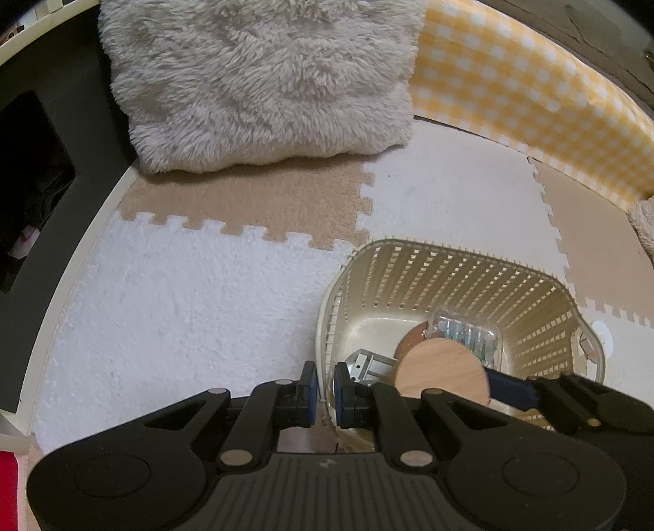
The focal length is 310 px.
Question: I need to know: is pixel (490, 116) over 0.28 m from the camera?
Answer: Yes

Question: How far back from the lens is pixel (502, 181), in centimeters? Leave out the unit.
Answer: 36.8

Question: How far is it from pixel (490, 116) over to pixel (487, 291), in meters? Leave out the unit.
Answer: 0.351

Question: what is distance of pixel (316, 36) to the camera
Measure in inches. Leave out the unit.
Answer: 8.1

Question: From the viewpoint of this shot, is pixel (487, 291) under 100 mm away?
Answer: No

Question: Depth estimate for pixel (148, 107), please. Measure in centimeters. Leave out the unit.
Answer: 23.3

